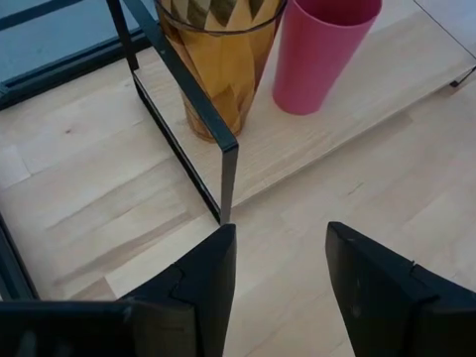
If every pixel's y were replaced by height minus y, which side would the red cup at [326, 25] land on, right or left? Right.
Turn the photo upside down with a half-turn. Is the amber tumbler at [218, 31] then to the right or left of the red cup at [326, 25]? Right.
